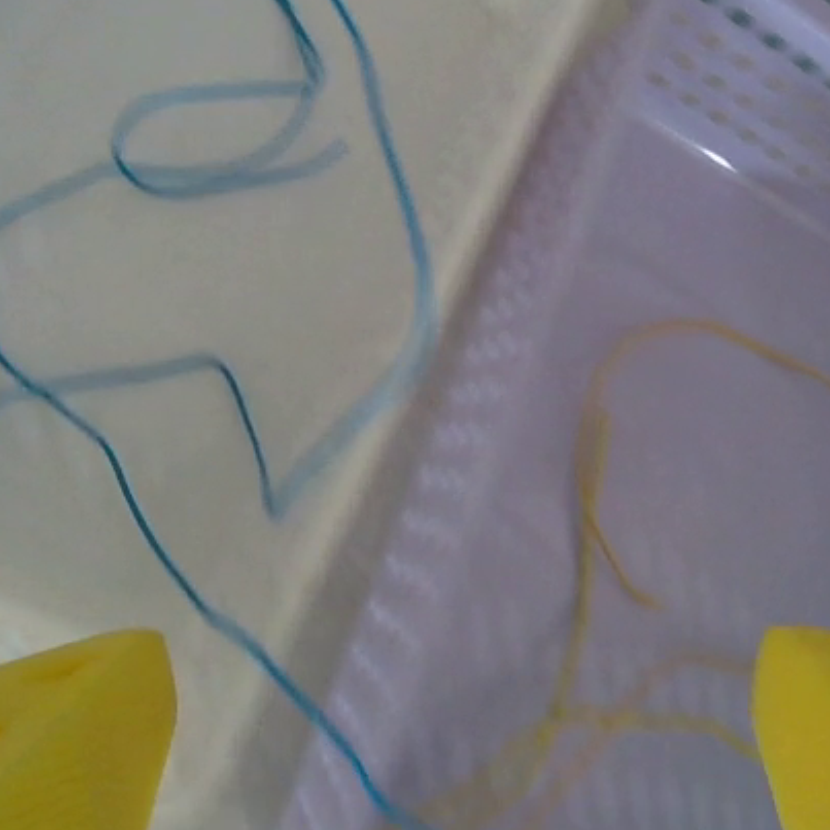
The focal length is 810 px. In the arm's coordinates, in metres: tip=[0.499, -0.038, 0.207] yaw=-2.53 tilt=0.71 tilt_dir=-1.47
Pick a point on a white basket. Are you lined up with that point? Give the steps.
White basket: pixel (93, 1)
Spot straight below the gripper: (286, 580)
Offset right in the picture ≈ -0.052 m
Offset up in the picture ≈ 0.175 m
Picture right, in the arm's axes = (cos(yaw), sin(yaw)) = (cos(-2.53), sin(-2.53)) = (-0.819, -0.574)
Picture up, in the arm's axes = (-sin(yaw), cos(yaw)) = (0.574, -0.819)
Move = offset right × picture right + offset up × picture up = -0.052 × (-0.819, -0.574) + 0.175 × (0.574, -0.819) = (0.143, -0.113) m
Target = tip + move = (0.499, -0.038) + (0.143, -0.113) = (0.642, -0.151) m
Length of the move = √(0.143² + (-0.113)²) = 0.182 m
Lined up (within 0.02 m)? 0.182 ≥ 0.02, so no
